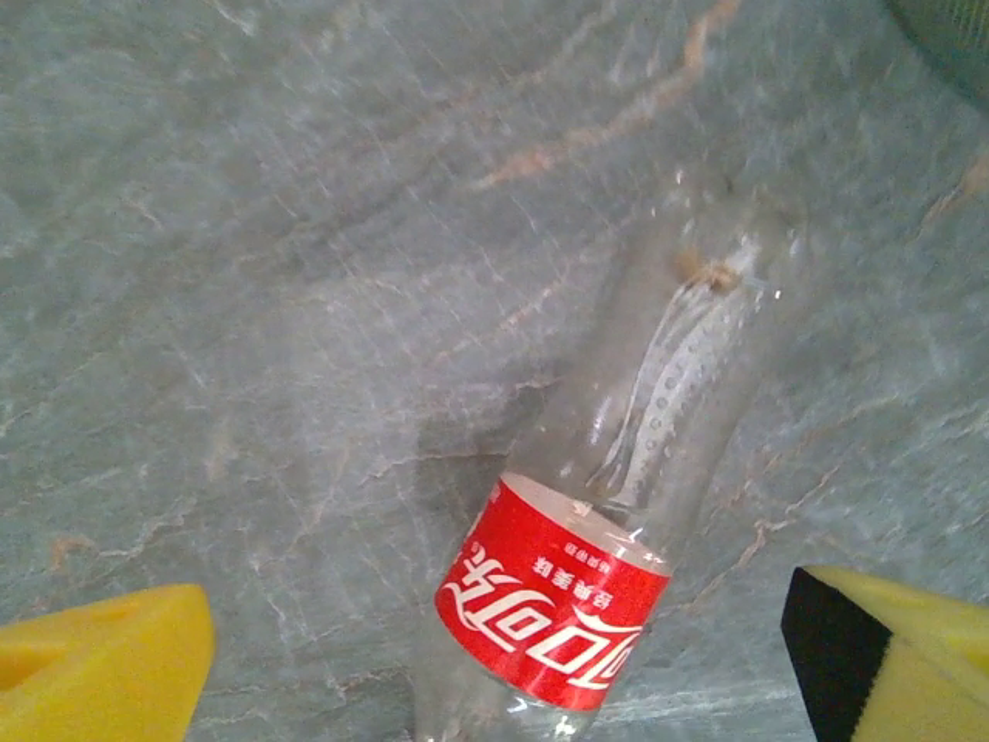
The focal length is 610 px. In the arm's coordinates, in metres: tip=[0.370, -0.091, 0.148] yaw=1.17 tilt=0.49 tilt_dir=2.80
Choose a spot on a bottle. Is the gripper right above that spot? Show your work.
Bottle: at (547, 595)
Spot straight below the gripper: (507, 501)
Error right in the picture ≈ 0.011 m
Error up in the picture ≈ -0.025 m
Picture right, in the arm's axes = (cos(yaw), sin(yaw)) = (cos(1.17), sin(1.17)) = (0.390, 0.921)
Picture up, in the arm's axes = (-sin(yaw), cos(yaw)) = (-0.921, 0.390)
Move = error right * picture right + error up * picture up = 0.011 * (0.390, 0.921) + (-0.025) * (-0.921, 0.390) = (0.027, 0.000) m
Goal = tip + move = (0.370, -0.091) + (0.027, 0.000) = (0.397, -0.091) m
Distance to move = sqrt(0.027^2 + 0.000^2) = 0.027 m
Lined up (within 0.02 m)? 0.027 >= 0.02, so no
